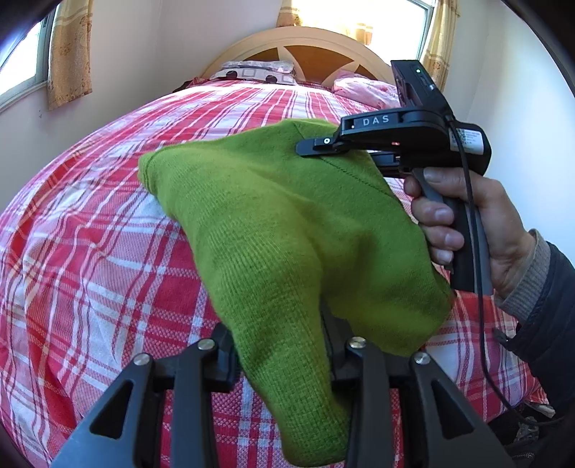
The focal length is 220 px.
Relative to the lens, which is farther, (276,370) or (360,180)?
(360,180)

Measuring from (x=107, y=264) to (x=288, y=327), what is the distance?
0.168m

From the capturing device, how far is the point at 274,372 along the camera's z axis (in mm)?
72

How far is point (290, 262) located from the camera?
89 millimetres

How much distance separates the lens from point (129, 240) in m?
0.171

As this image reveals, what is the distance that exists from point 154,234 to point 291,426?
0.605 feet

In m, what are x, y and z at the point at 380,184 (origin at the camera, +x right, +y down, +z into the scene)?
(0.081, -0.050, 0.161)

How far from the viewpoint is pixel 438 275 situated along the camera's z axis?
0.465ft

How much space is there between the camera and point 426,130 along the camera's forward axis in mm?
102

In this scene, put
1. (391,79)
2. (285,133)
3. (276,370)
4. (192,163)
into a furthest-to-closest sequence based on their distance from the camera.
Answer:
(391,79) > (285,133) > (192,163) > (276,370)

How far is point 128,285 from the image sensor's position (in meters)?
0.142

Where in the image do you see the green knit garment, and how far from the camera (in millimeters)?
[287,234], 100 millimeters

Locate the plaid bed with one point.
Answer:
(90, 252)

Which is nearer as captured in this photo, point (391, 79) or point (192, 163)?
point (192, 163)

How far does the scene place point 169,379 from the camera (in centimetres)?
6.2

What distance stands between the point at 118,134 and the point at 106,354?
0.480 m

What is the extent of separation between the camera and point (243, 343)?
0.255 ft

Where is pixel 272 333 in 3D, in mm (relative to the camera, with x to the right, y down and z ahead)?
(-3, 33, 78)

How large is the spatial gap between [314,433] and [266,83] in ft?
5.104
